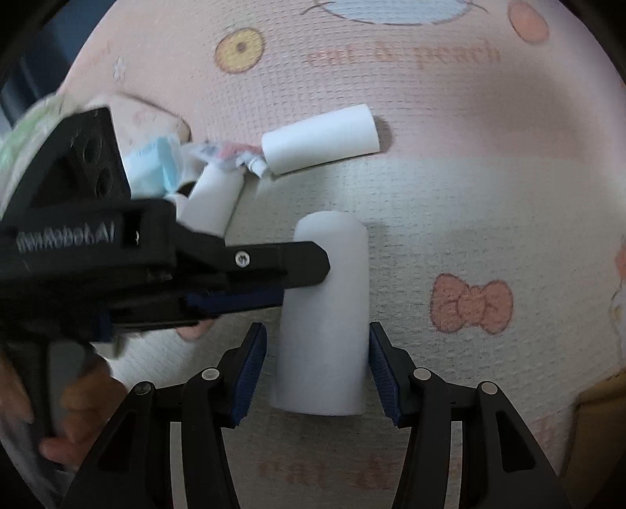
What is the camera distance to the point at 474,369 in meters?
0.106

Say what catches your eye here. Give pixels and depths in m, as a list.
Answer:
- blue face mask [157, 165]: 0.203 m

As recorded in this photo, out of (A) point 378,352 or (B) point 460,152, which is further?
(B) point 460,152

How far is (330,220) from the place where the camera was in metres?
0.122

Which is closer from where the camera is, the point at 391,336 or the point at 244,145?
the point at 391,336

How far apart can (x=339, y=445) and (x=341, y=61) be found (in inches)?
12.89

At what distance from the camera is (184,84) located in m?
0.233

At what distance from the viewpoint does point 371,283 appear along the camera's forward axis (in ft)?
0.510

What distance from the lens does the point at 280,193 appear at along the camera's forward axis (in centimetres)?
22.8

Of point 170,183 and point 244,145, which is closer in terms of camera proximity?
point 170,183

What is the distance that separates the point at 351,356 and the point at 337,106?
23.6 centimetres

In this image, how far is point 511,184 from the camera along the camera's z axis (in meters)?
0.154

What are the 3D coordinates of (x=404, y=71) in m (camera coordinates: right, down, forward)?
(0.096, -0.199, 0.176)

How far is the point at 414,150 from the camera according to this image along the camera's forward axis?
20.2 centimetres

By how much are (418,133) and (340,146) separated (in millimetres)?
86

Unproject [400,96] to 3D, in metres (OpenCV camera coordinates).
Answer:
(0.091, -0.173, 0.194)

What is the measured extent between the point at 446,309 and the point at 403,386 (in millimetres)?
79

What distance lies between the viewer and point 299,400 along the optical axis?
0.095 meters
